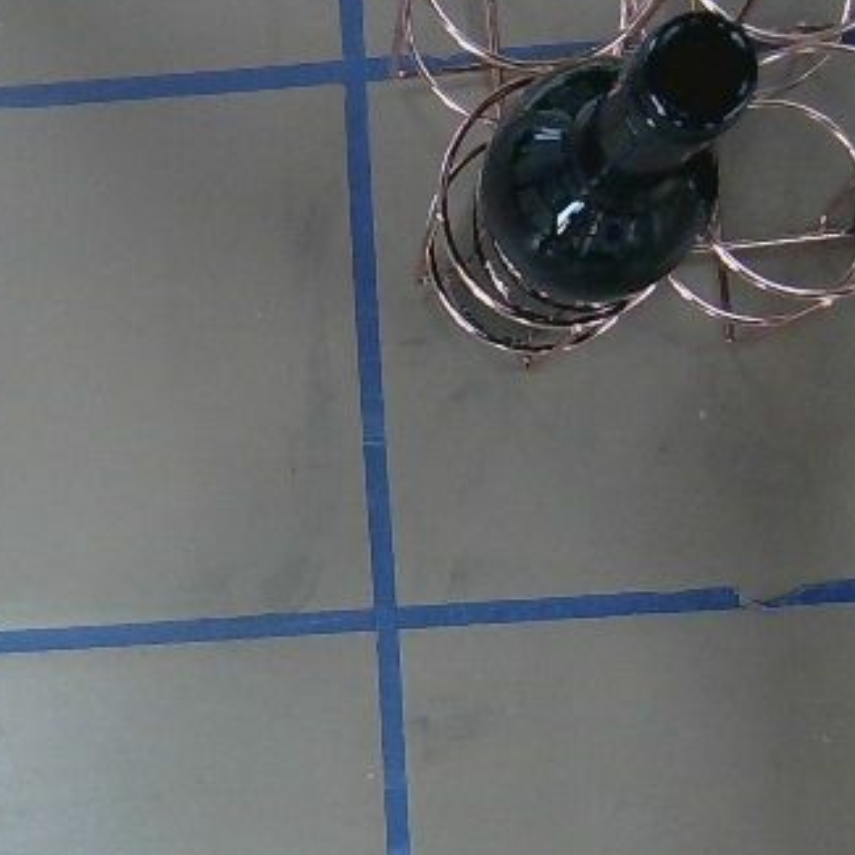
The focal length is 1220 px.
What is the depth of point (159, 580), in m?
0.54
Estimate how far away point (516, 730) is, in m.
0.54
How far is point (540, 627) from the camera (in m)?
0.53
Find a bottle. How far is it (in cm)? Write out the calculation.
Position in the image: (601, 180)
Edges: (581, 67), (679, 262)
Size in the image = √((679 - 581)² + (262 - 67)²) = 218 px
Actual size ≈ 6.4 cm
Depth = focal length · actual size / size in the image = 1220 · 6.4 / 218 = 35.8 cm
